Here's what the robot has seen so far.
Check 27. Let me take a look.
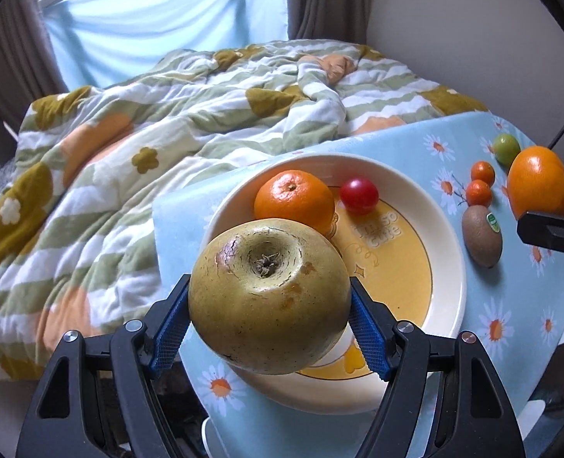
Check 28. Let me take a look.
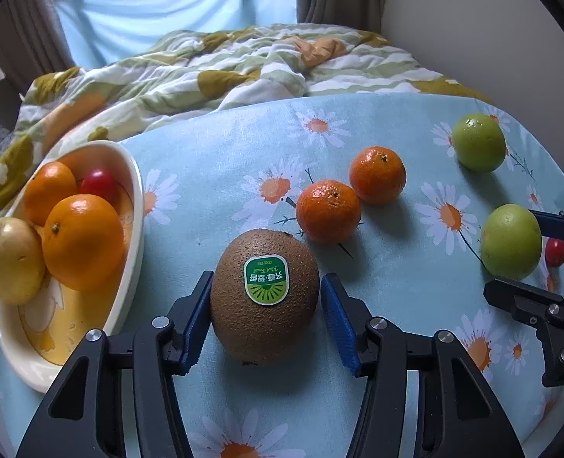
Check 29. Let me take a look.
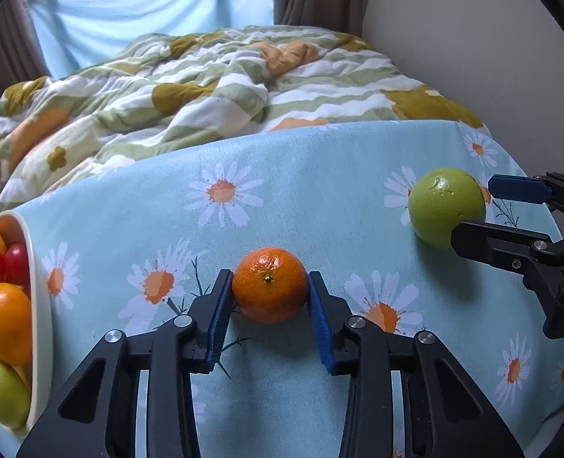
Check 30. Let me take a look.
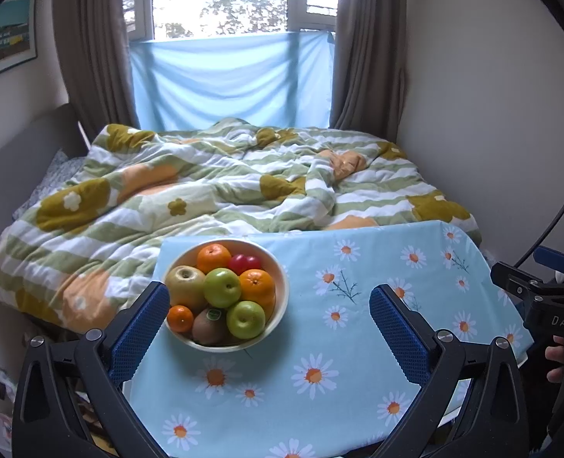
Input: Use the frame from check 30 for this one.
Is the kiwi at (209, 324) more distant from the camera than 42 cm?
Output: No
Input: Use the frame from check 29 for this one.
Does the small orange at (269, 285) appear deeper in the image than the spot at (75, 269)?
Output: No
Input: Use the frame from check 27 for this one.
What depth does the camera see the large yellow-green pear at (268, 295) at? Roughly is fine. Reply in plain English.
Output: Depth: 7 cm.
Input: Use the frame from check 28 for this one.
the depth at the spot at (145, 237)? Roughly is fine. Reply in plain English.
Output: Looks like 14 cm.
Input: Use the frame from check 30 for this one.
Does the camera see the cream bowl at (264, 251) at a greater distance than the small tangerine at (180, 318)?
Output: Yes
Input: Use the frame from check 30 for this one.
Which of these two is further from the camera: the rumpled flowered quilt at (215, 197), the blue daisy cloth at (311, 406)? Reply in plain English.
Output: That would be the rumpled flowered quilt.
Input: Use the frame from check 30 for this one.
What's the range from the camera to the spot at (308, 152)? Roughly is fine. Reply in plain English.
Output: That's 107 cm.
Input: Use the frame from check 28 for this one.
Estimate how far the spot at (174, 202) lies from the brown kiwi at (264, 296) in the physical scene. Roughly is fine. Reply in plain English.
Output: Around 11 cm.
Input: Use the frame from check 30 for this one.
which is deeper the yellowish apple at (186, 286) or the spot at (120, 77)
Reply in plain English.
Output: The spot at (120, 77) is the more distant one.
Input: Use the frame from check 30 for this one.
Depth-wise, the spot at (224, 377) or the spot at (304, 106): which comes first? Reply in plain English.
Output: The closer one is the spot at (224, 377).
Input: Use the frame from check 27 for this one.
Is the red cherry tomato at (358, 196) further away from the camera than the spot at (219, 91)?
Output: No
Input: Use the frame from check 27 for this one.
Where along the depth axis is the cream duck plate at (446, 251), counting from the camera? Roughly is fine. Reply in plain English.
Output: It's about 16 cm away.
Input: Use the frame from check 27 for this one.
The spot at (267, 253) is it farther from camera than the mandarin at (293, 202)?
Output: No
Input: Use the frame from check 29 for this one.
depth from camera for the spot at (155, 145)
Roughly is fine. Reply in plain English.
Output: Estimated at 42 cm.
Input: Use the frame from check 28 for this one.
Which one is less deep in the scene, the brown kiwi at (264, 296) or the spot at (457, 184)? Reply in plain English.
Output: The brown kiwi at (264, 296) is in front.
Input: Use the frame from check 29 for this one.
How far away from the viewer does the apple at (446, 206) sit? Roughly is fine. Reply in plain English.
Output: 11 cm from the camera.
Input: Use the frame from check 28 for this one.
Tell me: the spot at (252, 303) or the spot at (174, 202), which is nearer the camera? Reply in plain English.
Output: The spot at (252, 303) is closer to the camera.
